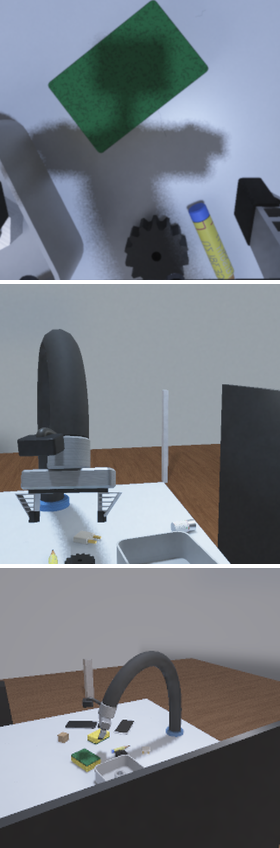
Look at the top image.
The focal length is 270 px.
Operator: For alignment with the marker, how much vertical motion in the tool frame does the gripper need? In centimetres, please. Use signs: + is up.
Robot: -10.5
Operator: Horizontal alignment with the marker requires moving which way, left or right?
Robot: right
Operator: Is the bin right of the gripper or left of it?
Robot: left
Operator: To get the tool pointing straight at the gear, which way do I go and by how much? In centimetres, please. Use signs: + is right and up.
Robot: (+1.9, -10.6)
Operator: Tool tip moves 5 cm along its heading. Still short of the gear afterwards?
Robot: yes
